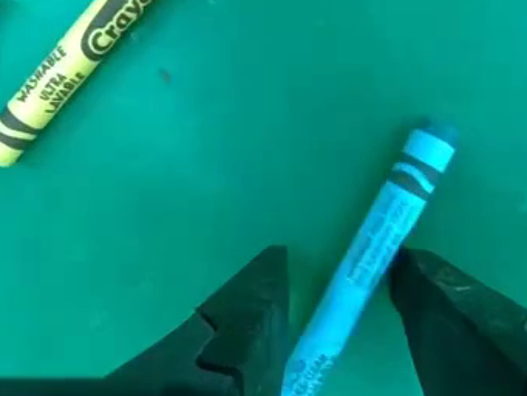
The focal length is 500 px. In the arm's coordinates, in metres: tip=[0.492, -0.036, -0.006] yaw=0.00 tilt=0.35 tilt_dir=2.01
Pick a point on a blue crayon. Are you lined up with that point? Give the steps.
Blue crayon: pixel (362, 271)
Going straight down, the gripper lands at: (357, 274)
Offset right in the picture ≈ 0.002 m
Offset up in the picture ≈ 0.003 m
Picture right, in the arm's axes = (cos(yaw), sin(yaw)) = (cos(0.00), sin(0.00)) = (1.000, 0.000)
Picture up, in the arm's axes = (-sin(yaw), cos(yaw)) = (0.000, 1.000)
Move = offset right × picture right + offset up × picture up = 0.002 × (1.000, 0.000) + 0.003 × (0.000, 1.000) = (0.002, 0.003) m
Target = tip + move = (0.492, -0.036) + (0.002, 0.003) = (0.494, -0.033) m
Length of the move = √(0.002² + 0.003²) = 0.004 m
Lined up (within 0.02 m)? 0.004 < 0.02, so yes
